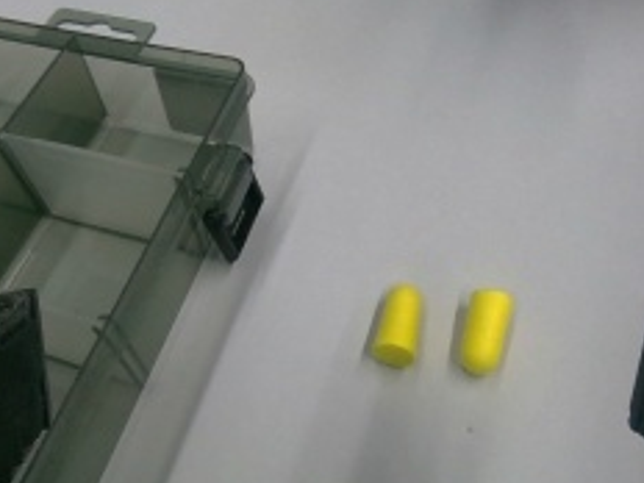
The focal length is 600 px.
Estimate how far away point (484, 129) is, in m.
0.23
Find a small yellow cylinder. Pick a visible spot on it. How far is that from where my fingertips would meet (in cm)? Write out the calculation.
Where the fingertips would meet: at (337, 312), depth: about 11.4 cm
Small yellow cylinder: at (398, 326), depth: about 17.7 cm
Ahead = object depth - fingertip depth = 17.7 - 11.4 = 6.3 cm
Right of the fingertips: about 2.3 cm
Down from the fingertips: about 0.8 cm
Straight-line distance = sqrt(ahead^2 + right^2 + down^2) = sqrt(6.3^2 + 2.3^2 + 0.8^2) = 6.8 cm
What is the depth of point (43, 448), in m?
0.13
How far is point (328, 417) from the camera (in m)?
0.18
